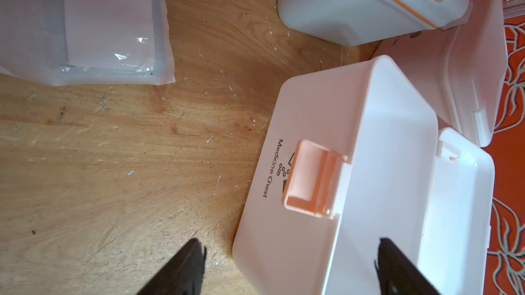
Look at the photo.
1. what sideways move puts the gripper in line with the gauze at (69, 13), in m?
Looks like 0.152 metres left.
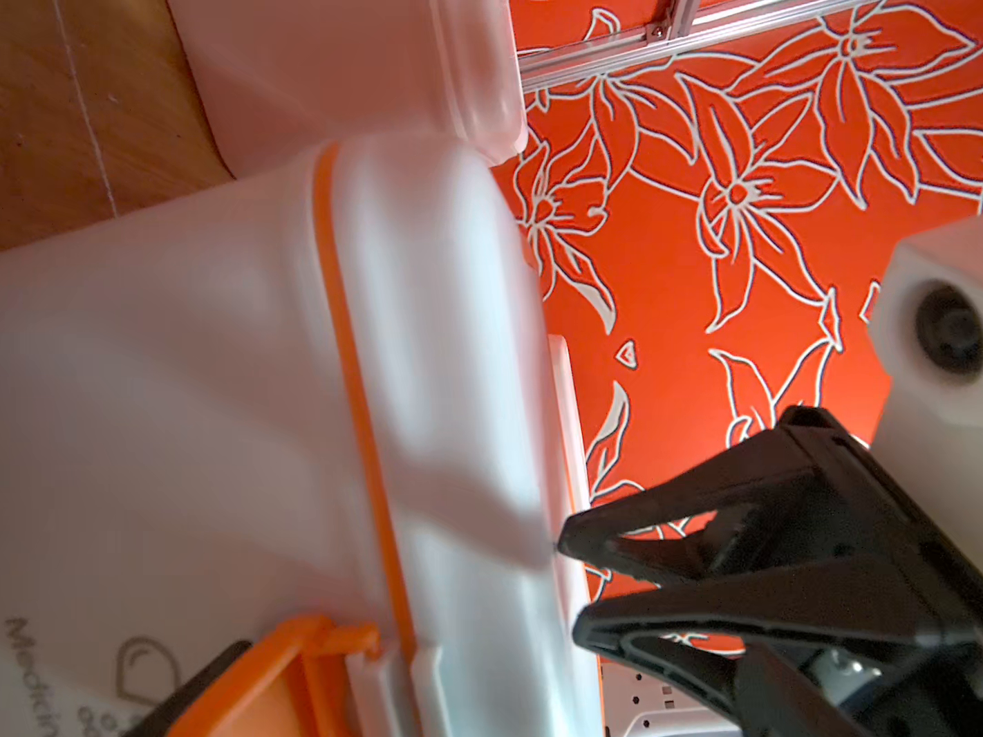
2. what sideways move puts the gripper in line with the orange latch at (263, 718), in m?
Looks like 0.039 metres left.
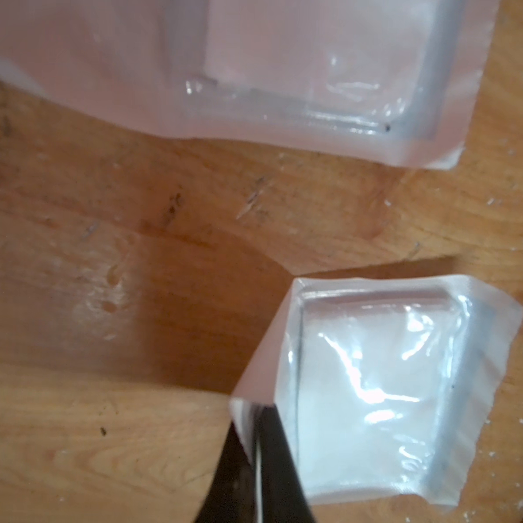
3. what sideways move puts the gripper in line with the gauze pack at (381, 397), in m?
Looks like 0.045 metres right.
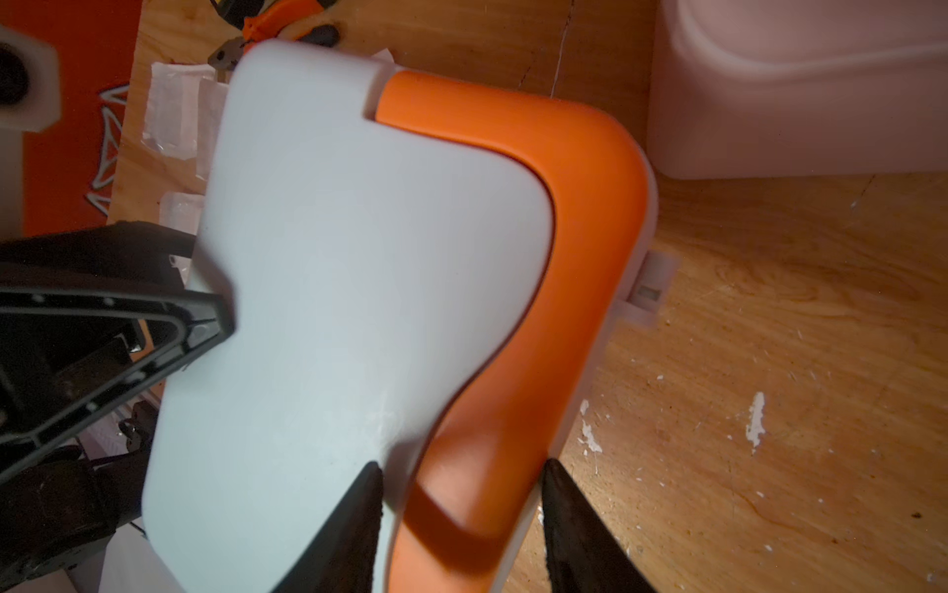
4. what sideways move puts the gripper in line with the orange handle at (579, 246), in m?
Looks like 0.026 metres right.
